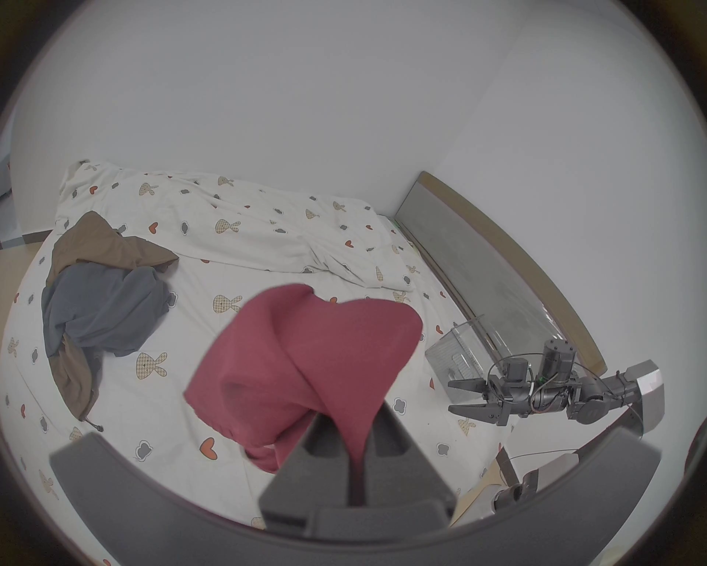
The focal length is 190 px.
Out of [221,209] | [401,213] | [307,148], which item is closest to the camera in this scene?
[221,209]

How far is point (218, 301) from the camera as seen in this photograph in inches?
17.53

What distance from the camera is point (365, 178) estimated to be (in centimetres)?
107.5

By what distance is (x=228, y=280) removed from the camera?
502 mm

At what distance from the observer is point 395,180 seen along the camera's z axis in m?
1.156

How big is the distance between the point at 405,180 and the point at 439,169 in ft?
0.946

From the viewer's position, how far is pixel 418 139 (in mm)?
971

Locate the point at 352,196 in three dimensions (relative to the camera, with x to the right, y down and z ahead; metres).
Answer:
(-0.006, -0.554, 1.139)

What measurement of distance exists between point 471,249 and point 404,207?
0.601 metres

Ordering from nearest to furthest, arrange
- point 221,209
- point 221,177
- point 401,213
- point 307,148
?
point 221,209 < point 221,177 < point 307,148 < point 401,213

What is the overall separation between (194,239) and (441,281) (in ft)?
3.836

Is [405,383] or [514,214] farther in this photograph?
[514,214]

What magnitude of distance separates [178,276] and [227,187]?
19.74 inches

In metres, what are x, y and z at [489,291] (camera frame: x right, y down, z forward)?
(0.673, 0.037, 0.819)

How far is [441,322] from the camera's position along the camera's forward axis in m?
0.777

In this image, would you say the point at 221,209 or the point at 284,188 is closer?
the point at 221,209

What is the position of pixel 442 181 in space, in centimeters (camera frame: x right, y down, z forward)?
(62.7, -72.7, 117.2)

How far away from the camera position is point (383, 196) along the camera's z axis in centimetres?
122.8

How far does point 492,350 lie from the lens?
2.506ft

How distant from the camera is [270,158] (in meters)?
0.790

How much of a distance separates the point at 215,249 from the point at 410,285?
741 millimetres

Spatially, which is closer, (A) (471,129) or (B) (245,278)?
(B) (245,278)
